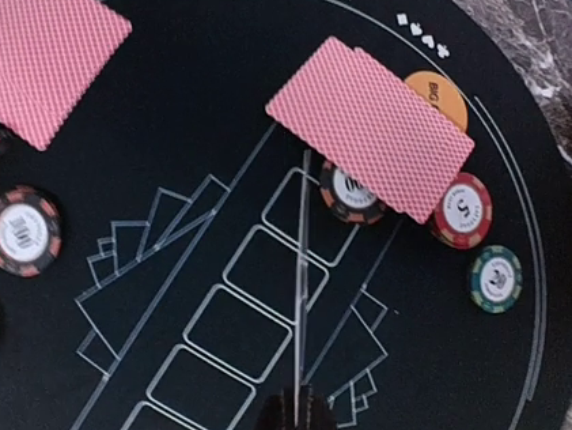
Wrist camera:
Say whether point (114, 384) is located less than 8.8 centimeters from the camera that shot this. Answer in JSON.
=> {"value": false}
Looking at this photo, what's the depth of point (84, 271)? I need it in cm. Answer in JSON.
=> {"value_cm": 21.0}
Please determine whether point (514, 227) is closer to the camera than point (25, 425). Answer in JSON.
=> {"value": false}
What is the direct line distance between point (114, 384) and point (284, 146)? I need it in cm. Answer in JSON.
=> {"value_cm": 14.9}
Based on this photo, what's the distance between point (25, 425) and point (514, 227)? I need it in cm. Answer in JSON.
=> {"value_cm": 30.2}
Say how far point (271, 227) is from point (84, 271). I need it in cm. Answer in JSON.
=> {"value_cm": 9.5}
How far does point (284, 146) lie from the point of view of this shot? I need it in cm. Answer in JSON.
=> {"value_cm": 23.9}
